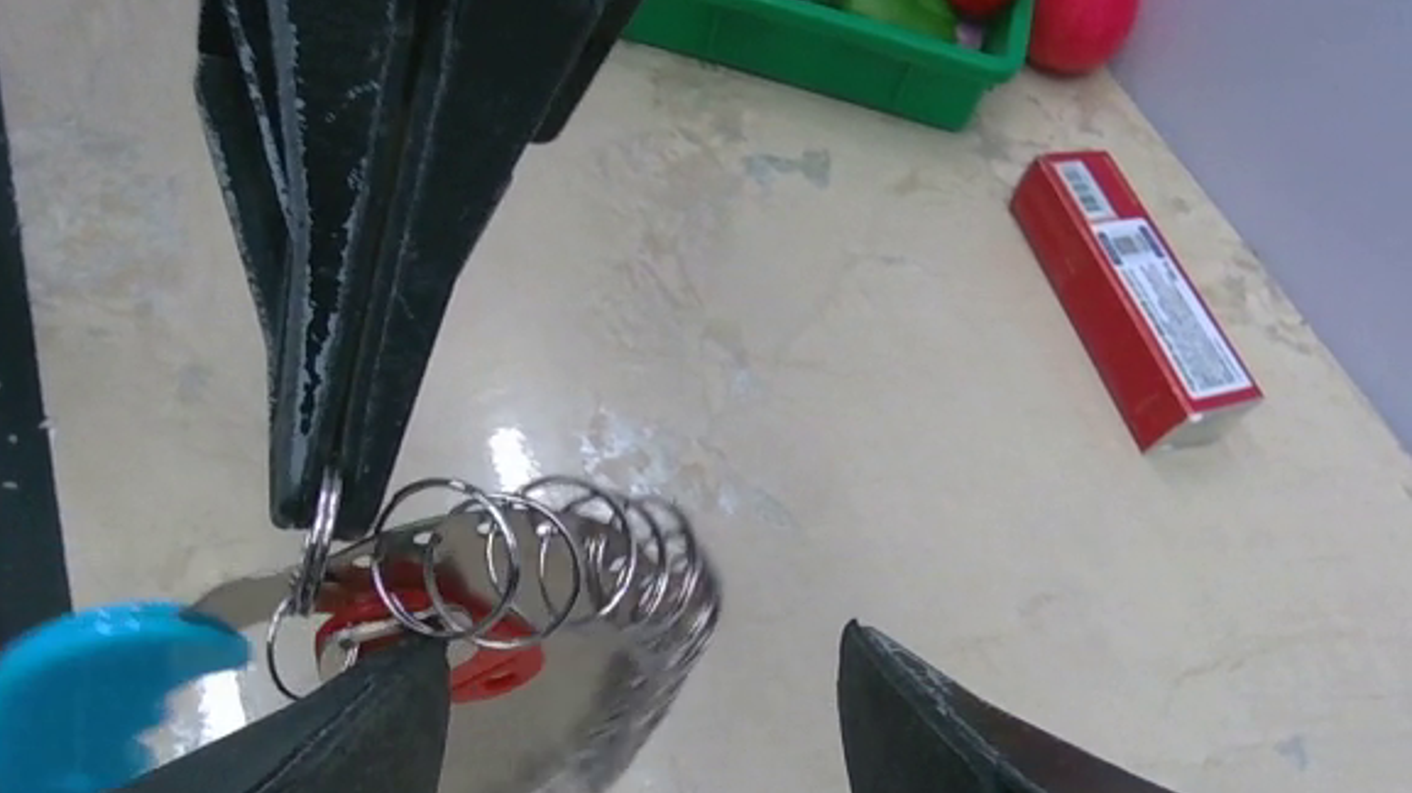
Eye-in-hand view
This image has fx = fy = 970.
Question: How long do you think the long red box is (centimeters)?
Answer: 19.0 centimeters.

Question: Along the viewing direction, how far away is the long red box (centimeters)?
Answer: 50.0 centimeters.

